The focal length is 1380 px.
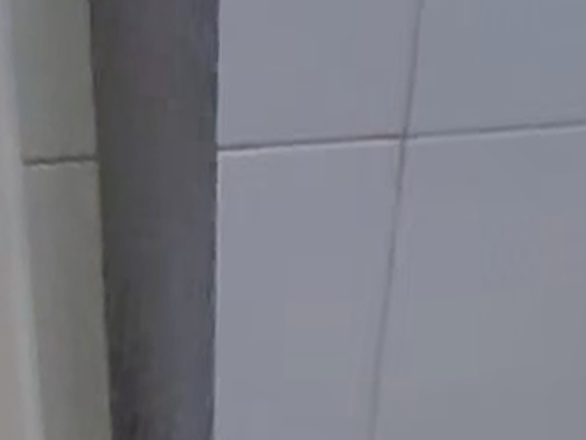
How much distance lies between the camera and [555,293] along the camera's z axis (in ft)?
2.449

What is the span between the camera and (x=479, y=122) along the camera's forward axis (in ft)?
2.122

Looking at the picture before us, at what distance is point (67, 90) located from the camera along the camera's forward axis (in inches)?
22.32

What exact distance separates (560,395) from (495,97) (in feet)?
0.755

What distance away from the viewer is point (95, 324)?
2.156ft

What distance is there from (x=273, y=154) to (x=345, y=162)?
3.6 cm

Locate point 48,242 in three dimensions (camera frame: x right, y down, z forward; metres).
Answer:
(-0.110, 0.010, 0.655)

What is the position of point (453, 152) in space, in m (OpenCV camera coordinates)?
(0.077, -0.033, 0.661)

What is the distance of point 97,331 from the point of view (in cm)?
65.9

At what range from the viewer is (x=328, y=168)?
0.656 meters

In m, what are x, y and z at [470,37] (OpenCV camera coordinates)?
(0.077, -0.079, 0.593)

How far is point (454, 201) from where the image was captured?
0.688m

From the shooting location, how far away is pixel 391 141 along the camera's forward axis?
0.647 metres

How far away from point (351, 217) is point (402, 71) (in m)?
0.101

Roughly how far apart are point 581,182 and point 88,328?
252 mm

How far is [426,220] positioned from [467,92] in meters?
0.092

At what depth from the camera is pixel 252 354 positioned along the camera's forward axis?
0.735m

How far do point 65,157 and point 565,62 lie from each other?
0.741 ft
